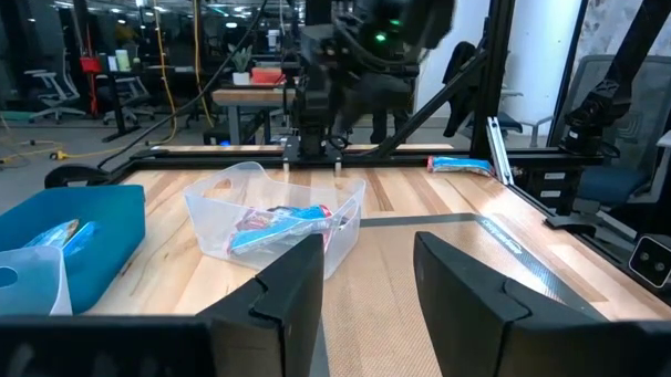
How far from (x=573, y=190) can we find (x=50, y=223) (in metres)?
0.969

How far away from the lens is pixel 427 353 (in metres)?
0.301

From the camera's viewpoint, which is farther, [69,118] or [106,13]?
[69,118]

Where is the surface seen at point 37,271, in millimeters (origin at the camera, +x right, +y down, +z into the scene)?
(-250, 70, 300)

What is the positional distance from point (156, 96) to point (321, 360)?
4175mm

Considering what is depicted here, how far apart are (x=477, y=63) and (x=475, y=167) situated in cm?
20.5

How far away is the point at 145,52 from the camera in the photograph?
12.458ft

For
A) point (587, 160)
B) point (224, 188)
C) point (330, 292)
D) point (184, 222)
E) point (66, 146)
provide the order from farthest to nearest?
point (66, 146)
point (587, 160)
point (224, 188)
point (184, 222)
point (330, 292)

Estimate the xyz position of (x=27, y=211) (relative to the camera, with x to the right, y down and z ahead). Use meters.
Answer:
(-0.373, 0.028, 0.433)

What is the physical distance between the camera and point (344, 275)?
0.404 m

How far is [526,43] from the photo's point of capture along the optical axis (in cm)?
320.1

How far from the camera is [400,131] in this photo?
745 mm

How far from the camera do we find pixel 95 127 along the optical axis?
4.236 metres

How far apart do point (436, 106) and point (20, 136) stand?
16.037ft

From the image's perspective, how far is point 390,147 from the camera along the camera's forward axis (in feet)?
2.499

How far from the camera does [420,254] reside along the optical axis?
9.8 centimetres

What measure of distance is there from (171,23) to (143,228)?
12.904 feet

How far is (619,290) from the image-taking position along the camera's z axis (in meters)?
0.378

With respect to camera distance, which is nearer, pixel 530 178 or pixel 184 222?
pixel 184 222

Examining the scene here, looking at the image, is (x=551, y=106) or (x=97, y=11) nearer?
(x=551, y=106)

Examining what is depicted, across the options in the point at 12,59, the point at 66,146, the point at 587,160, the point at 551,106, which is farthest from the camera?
the point at 12,59

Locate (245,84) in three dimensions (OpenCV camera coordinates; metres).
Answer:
(-0.457, -0.528, 1.818)

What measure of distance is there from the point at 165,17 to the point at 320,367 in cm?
424.9
